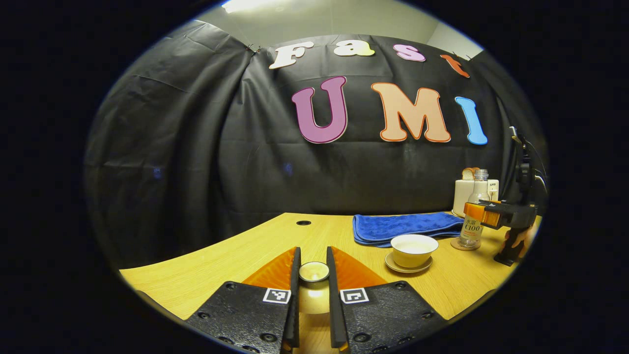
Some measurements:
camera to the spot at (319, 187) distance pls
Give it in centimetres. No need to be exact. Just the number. 67
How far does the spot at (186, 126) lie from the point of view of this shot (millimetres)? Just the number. 425
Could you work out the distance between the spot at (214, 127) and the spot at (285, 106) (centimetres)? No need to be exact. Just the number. 36
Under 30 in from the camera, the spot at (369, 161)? yes
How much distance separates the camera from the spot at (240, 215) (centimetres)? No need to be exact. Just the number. 62
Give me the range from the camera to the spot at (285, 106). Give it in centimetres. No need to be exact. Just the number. 69
